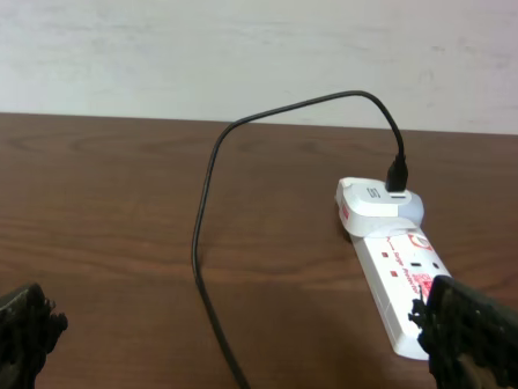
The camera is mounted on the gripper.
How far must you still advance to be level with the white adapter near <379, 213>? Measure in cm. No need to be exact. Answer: 22
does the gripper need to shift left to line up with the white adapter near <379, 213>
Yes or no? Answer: no
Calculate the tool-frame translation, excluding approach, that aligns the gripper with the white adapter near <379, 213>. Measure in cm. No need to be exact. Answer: right 13, then down 9
